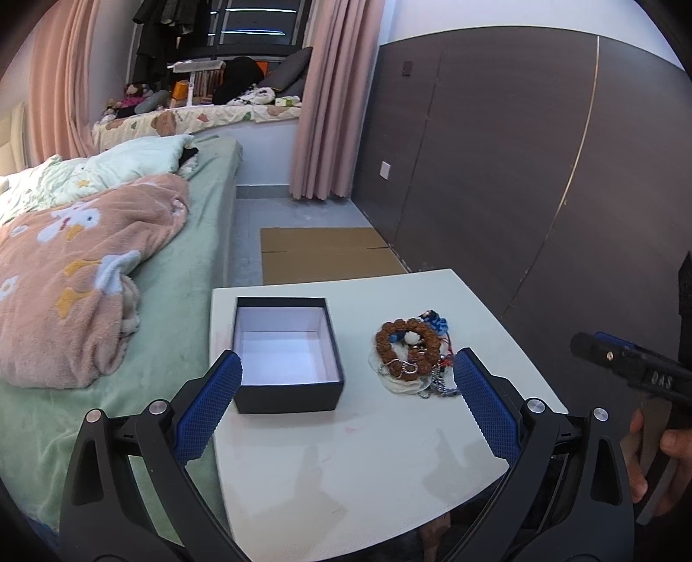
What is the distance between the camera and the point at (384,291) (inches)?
17.4
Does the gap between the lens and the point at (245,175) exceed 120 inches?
No
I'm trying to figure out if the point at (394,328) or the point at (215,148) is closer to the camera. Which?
point at (394,328)
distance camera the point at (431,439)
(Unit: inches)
9.7
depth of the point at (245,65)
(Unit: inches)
56.7
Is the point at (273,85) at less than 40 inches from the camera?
No
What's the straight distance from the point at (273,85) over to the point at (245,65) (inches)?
13.8
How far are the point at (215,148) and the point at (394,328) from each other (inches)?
49.2
